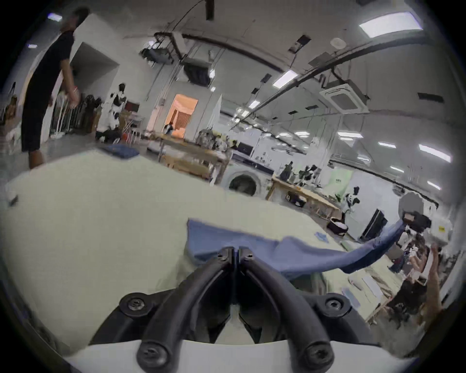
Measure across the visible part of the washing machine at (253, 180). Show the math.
True span ≈ 61.6 cm
Opposite edges: (225, 168), (269, 187)
Apparent span = √((269 − 225)² + (187 − 168)²) = 48 px
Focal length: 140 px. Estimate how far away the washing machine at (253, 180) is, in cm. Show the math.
Distance = focal length × true span / apparent span = 140 × 61.6 / 48 = 179.7 cm
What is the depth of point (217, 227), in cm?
56.3
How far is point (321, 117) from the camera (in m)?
5.901
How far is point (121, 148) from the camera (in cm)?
76.9
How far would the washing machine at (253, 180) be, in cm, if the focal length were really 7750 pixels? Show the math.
Distance = focal length × true span / apparent span = 7750 × 61.6 / 48 = 9945.8 cm
